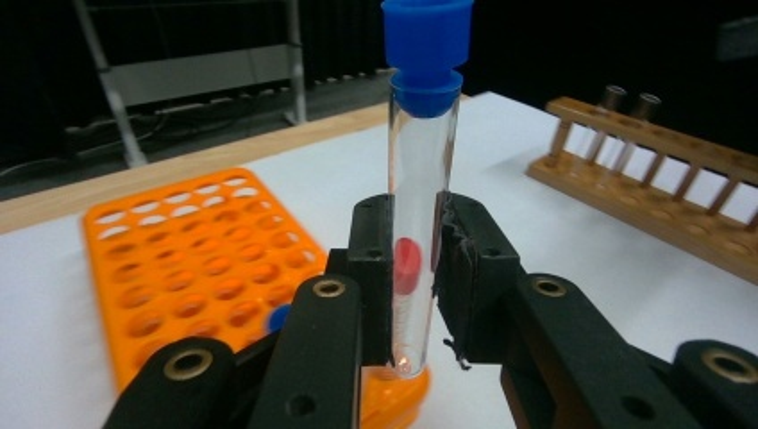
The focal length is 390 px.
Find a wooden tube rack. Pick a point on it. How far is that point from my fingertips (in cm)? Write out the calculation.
Where the fingertips would meet: pixel (412, 240), depth ≈ 11.4 cm
Wooden tube rack: pixel (690, 226), depth ≈ 35.5 cm
Forward = object depth - fingertip depth = 35.5 - 11.4 = 24.1 cm
Right of the fingertips ≈ 27.8 cm
Down from the fingertips ≈ 0.3 cm
Distance = sqrt(forward^2 + right^2 + down^2) = sqrt(24.1^2 + 27.8^2 + 0.3^2) = 36.8 cm
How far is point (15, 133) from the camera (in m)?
1.352
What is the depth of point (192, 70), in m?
1.565
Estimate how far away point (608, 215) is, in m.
0.386
